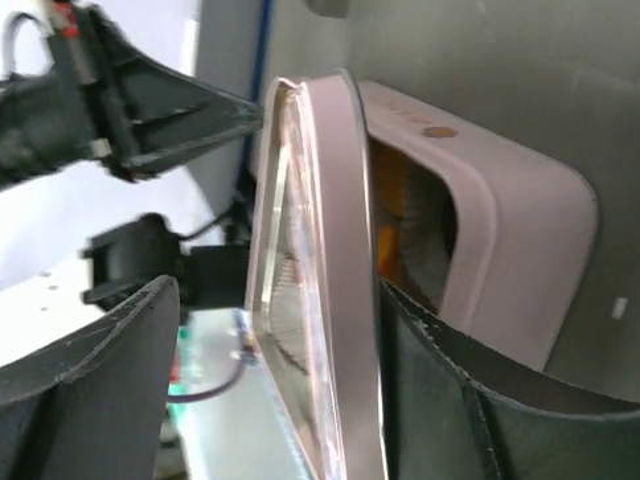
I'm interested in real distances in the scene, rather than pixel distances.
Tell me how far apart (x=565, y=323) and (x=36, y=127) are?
28.3cm

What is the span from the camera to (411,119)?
0.225 metres

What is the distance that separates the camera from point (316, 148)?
11.5cm

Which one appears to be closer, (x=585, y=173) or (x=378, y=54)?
(x=585, y=173)

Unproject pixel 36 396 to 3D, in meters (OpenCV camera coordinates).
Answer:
(-0.037, 0.020, 0.066)

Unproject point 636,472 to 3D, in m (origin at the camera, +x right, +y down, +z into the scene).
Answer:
(0.026, 0.019, 0.046)

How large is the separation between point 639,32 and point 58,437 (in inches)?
7.34

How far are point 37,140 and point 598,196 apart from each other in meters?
0.282

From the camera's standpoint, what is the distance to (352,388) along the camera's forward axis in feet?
0.375

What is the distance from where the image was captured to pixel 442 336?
100 millimetres

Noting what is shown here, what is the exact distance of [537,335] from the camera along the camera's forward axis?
18.6cm

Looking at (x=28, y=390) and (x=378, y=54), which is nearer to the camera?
(x=28, y=390)

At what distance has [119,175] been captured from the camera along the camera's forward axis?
30.0 centimetres

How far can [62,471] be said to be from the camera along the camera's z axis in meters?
0.067

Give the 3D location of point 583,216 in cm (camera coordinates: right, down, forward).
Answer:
(8.6, -0.8, 17.5)

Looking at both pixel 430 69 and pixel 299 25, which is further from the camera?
pixel 299 25

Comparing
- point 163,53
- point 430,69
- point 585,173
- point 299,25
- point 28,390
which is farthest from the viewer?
point 163,53

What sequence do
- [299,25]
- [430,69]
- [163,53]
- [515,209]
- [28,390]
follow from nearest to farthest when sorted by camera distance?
[28,390]
[515,209]
[430,69]
[299,25]
[163,53]

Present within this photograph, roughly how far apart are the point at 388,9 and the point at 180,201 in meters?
0.564

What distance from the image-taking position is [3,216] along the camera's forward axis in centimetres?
69.4

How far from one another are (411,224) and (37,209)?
642 millimetres

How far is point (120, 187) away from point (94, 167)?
0.156 feet

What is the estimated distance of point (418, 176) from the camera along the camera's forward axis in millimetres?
240
